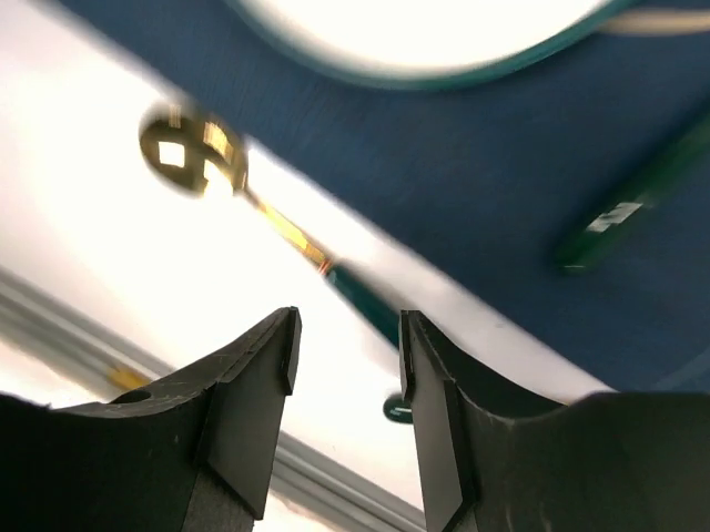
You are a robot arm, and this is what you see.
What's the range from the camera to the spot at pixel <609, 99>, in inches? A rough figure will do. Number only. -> 6
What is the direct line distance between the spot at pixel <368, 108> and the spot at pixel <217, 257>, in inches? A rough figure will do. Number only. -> 4
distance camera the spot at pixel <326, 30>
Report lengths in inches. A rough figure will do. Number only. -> 6
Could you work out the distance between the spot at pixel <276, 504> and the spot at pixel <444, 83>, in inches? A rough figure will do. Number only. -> 11
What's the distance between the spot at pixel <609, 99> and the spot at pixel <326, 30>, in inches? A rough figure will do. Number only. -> 4
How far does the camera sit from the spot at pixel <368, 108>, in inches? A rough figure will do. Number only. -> 6
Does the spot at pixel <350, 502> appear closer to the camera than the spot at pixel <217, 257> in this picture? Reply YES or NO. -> NO
